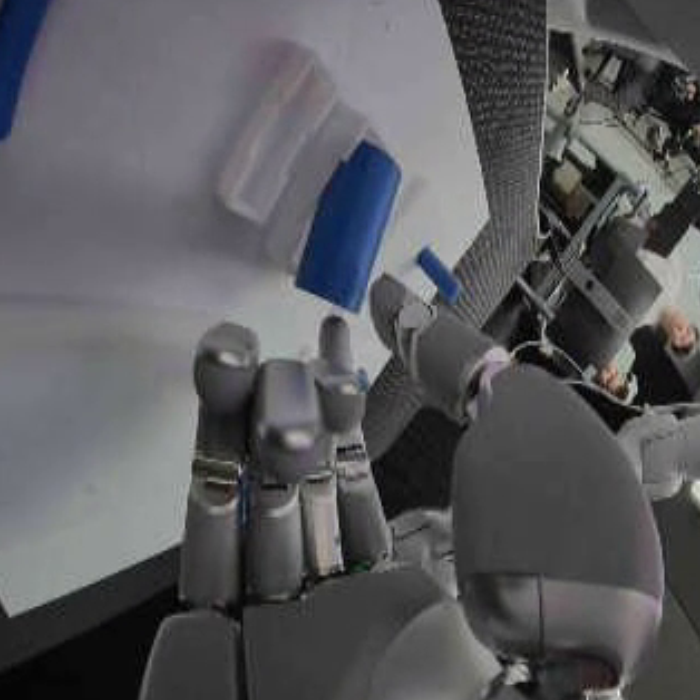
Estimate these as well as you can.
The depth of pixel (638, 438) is thirty-three centimetres.
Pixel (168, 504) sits twenty-one centimetres from the camera.
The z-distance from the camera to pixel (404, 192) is eighteen centimetres.
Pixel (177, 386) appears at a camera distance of sixteen centimetres.
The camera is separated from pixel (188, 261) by twelve centimetres.
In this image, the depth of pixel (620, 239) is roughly ninety-six centimetres.
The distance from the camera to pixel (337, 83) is eleven centimetres.
